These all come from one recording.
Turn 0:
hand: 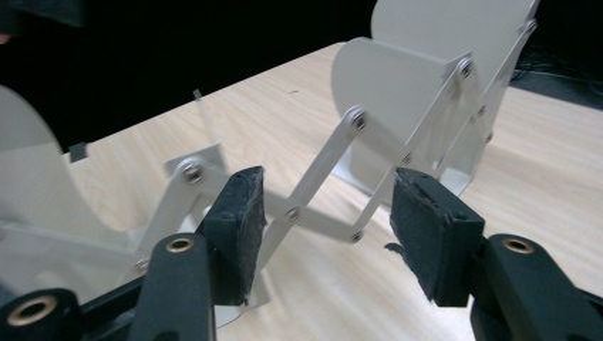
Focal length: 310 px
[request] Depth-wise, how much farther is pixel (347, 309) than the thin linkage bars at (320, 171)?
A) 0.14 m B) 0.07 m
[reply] B
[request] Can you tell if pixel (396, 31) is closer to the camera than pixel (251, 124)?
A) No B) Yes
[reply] B
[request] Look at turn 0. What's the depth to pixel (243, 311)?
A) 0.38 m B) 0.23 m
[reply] B
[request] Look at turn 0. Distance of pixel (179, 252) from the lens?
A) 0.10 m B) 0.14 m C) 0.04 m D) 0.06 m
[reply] D
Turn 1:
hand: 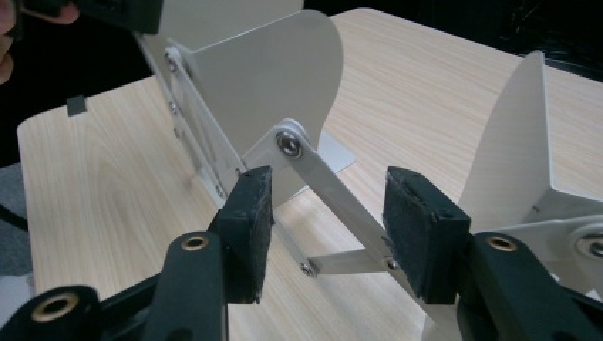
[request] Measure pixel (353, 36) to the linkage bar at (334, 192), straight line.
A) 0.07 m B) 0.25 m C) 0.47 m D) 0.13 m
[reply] C
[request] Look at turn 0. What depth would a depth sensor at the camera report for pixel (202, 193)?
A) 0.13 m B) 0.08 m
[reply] A
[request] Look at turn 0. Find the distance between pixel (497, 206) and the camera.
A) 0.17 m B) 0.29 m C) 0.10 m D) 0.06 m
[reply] B
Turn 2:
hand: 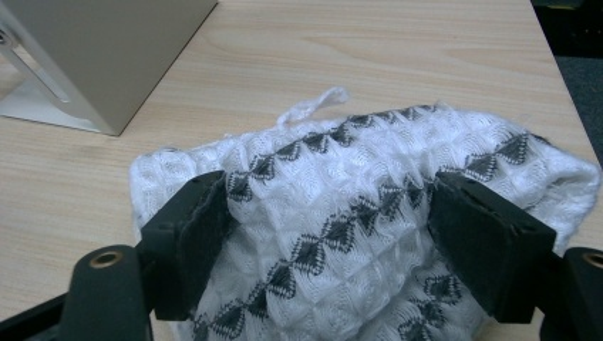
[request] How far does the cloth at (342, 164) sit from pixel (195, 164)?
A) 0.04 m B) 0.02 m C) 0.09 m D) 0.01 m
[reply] A
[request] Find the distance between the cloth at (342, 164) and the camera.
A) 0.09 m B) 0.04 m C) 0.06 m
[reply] A
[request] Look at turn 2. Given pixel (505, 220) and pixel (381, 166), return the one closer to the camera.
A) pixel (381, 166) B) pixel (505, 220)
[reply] B
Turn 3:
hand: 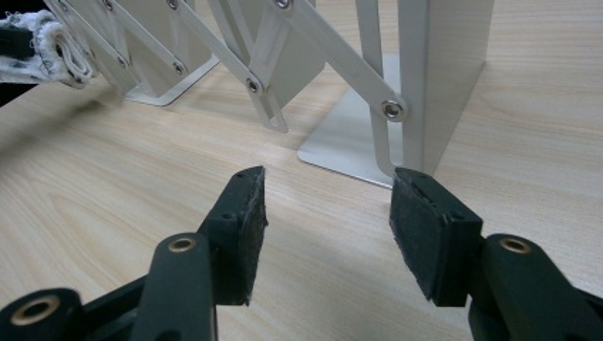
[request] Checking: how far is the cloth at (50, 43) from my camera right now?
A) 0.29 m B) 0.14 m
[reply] A
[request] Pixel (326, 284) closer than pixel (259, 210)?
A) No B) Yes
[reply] A
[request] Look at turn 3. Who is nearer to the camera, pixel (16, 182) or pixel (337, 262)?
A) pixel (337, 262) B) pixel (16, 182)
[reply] A
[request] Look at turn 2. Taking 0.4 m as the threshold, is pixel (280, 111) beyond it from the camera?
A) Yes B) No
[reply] B
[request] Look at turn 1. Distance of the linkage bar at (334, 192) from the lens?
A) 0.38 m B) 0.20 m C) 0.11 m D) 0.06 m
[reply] C
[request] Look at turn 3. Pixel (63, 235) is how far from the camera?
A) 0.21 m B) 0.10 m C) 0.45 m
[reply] A
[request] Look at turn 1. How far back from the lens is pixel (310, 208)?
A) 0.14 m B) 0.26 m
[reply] B
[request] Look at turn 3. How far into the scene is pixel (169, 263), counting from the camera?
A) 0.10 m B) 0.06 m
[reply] B
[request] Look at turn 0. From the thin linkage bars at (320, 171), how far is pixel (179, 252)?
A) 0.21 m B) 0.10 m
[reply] B
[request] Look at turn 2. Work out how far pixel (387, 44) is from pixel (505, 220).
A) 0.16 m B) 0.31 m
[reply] A
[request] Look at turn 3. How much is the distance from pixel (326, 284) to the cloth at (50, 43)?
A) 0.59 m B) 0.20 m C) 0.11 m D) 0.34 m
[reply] D
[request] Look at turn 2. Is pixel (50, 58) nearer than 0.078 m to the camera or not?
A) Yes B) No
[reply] B
